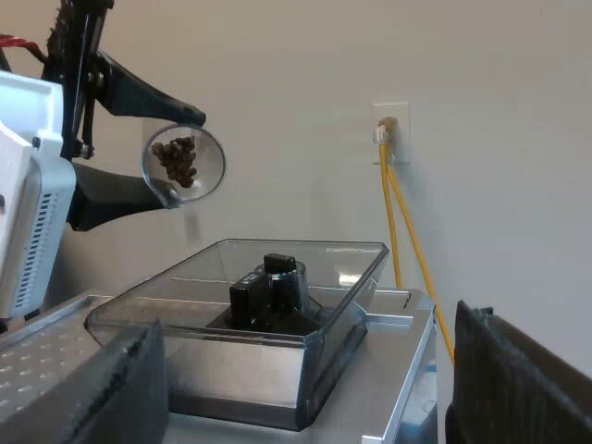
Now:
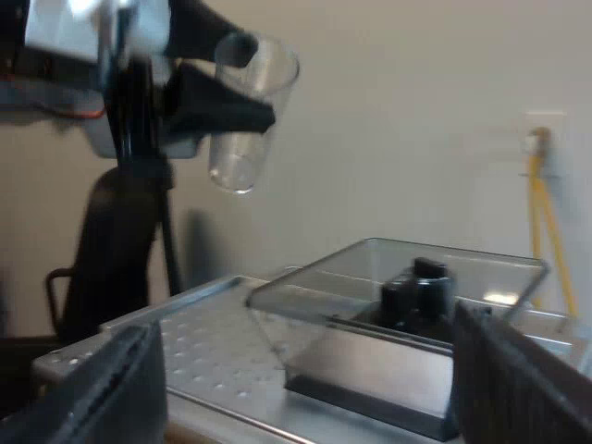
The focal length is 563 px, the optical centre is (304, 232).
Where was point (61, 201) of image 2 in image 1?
out of view
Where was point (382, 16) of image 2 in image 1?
[225, 15]
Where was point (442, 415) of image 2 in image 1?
[295, 406]
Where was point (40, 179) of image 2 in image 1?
out of view
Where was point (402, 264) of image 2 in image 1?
[256, 261]
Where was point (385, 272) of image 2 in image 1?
[238, 272]
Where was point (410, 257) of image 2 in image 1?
[262, 254]
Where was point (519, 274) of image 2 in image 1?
[363, 258]
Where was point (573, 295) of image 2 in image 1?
[430, 270]
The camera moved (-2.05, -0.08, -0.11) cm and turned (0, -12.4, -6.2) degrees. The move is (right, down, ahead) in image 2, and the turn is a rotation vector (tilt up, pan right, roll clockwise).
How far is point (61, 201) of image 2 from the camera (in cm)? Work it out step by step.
In image 1: out of view, so can't triangulate
Estimated depth ≈ 199.8 cm
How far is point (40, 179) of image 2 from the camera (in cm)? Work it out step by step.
In image 1: out of view, so can't triangulate
Estimated depth ≈ 204.9 cm
